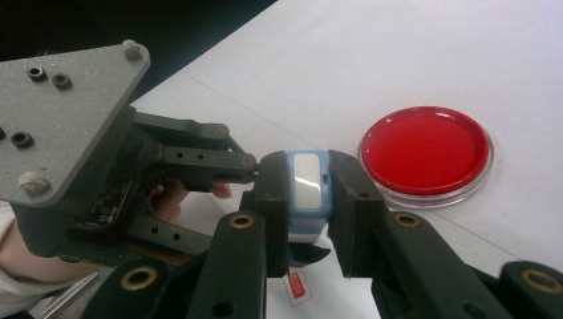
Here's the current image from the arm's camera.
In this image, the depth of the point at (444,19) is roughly 300 mm.
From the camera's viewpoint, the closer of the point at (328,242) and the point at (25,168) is the point at (25,168).
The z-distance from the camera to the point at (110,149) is 126 mm.
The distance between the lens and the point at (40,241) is 114 mm.
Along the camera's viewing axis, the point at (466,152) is 177 mm out.
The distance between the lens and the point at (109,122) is 89 mm.
